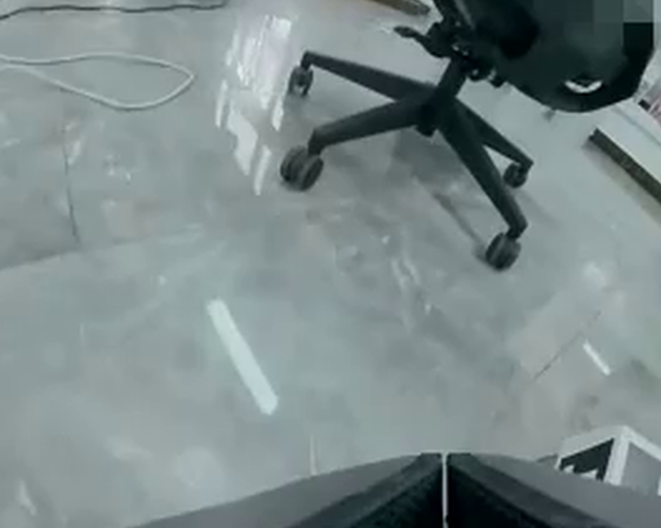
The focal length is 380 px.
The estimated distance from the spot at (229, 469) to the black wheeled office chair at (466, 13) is 644 millimeters.
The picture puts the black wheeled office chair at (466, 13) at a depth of 475 millimeters.
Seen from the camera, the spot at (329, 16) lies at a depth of 1667 millimeters.
